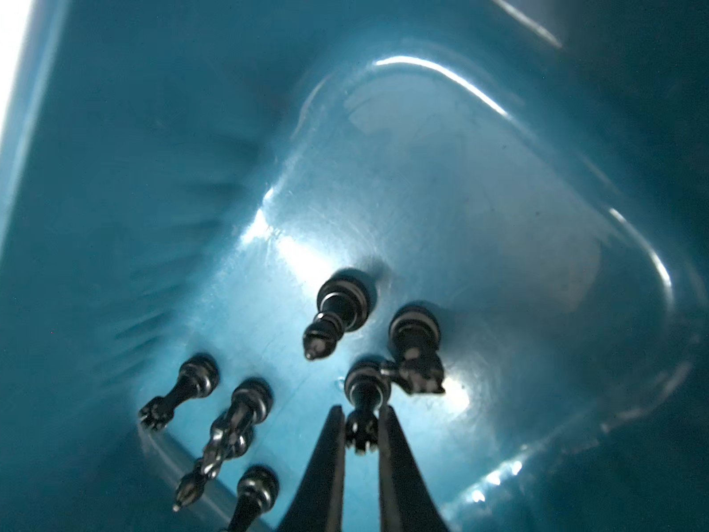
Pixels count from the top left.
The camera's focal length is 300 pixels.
Q: Using depth, how far is the teal tray at (x=451, y=193) from pixel (x=702, y=299) in mm? Roughly is fine.
A: 70 mm.
Q: Kindly provide the distance between pixel (x=335, y=198) and pixel (x=207, y=327). Answer in mm. Roughly is fine.
A: 81 mm.
Q: how far away is the teal tray at (x=451, y=193) from the camera in this shot
Answer in mm. Roughly is fine.
A: 92 mm.
